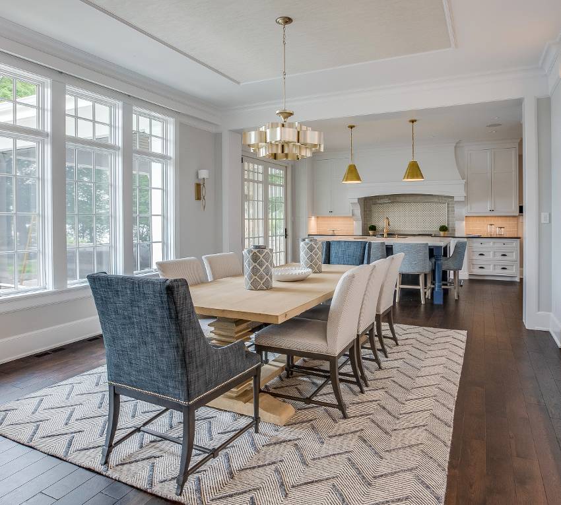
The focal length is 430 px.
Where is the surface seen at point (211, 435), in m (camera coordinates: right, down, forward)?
(-0.37, 0.97, 2.29)

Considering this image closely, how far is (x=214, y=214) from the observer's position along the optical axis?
606 cm

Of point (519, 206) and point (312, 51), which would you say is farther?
point (519, 206)

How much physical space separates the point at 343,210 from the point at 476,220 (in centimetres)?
267

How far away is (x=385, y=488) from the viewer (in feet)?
6.04

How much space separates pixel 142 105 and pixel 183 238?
1647 millimetres

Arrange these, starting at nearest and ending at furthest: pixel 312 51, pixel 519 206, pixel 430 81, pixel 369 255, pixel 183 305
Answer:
pixel 183 305 → pixel 312 51 → pixel 430 81 → pixel 369 255 → pixel 519 206

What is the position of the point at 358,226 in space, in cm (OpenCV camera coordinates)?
(167, -57, 930)

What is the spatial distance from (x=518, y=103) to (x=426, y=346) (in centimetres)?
290

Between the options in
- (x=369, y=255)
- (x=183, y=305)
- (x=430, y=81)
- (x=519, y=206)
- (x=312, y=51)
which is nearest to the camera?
(x=183, y=305)

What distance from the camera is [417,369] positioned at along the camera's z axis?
131 inches

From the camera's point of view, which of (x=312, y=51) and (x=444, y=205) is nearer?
(x=312, y=51)

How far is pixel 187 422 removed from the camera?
5.96 feet

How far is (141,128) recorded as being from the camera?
4961 millimetres

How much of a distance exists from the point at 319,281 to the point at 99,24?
8.81 ft

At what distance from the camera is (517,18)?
3.34 meters

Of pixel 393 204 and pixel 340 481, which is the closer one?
pixel 340 481

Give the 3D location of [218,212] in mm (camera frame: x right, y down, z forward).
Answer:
(-877, -557, 6070)

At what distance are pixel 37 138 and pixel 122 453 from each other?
117 inches

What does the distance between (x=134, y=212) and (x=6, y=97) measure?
1664 millimetres

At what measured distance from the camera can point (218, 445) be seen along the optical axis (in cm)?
218

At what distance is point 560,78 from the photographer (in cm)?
388

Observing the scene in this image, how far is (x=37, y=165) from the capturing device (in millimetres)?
3844
